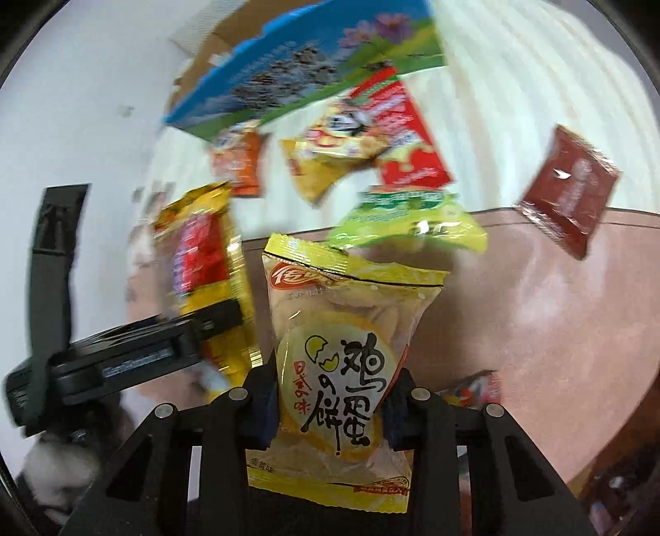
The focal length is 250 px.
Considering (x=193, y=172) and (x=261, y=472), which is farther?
(x=193, y=172)

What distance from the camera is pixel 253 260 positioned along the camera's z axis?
23.6 cm

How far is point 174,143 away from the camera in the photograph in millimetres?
348

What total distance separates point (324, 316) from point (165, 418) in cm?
6.5

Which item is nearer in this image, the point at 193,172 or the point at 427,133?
the point at 427,133

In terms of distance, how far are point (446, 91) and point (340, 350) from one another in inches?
7.92

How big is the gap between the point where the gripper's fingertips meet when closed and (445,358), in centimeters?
8.2

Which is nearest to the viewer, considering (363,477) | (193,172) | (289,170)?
(363,477)

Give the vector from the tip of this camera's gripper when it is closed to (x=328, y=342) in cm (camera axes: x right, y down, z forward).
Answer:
(-0.1, -1.6, -4.7)

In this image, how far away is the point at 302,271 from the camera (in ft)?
0.29

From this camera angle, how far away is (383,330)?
0.08m

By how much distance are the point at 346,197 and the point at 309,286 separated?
123 mm

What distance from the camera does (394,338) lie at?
81 millimetres

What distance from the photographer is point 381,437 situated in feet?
0.25

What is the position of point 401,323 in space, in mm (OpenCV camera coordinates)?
(24, 14, 82)

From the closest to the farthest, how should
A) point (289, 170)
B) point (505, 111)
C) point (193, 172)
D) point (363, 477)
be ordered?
point (363, 477), point (505, 111), point (289, 170), point (193, 172)

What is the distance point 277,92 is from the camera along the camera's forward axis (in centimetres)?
20.1

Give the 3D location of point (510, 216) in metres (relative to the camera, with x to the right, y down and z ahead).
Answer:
(0.112, -0.040, 0.124)

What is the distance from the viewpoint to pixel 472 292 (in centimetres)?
14.4

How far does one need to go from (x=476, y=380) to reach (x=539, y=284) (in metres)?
0.08

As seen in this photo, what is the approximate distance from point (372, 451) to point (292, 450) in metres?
0.03

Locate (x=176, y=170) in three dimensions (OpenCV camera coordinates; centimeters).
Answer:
(-24.7, -18.0, 33.1)

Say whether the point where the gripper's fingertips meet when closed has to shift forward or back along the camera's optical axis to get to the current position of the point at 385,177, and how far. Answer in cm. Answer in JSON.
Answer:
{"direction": "forward", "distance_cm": 4.1}

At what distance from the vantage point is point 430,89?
149mm

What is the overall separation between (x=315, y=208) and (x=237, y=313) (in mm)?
103

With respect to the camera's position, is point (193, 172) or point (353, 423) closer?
point (353, 423)

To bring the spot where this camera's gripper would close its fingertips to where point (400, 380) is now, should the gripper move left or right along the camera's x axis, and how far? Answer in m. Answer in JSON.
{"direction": "right", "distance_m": 0.025}
